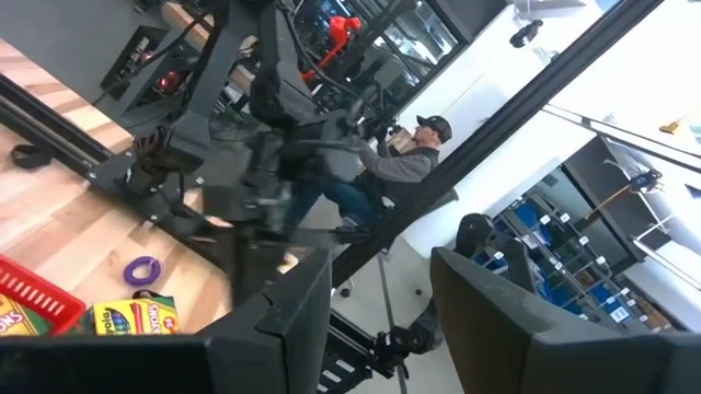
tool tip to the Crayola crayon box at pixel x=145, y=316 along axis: 10.5 inches
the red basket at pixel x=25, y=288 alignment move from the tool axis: 13.3 inches left and 5.8 inches down
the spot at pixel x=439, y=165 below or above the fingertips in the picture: above
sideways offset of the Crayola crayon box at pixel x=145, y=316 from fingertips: 10.7 inches left
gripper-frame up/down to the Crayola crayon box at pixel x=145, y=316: 9.2 inches down
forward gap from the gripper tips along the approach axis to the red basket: 7.9 inches
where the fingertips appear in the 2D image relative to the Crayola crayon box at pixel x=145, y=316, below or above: above
